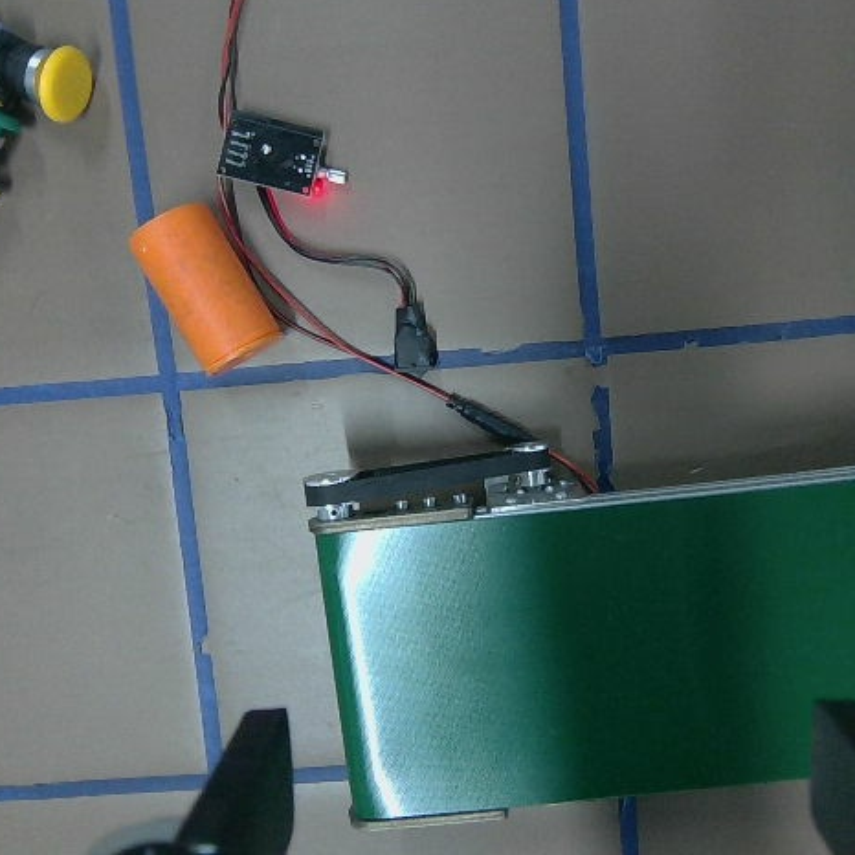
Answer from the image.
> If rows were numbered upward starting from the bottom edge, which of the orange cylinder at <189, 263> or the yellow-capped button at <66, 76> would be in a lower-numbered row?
the orange cylinder
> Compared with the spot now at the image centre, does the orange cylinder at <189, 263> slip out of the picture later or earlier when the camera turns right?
earlier
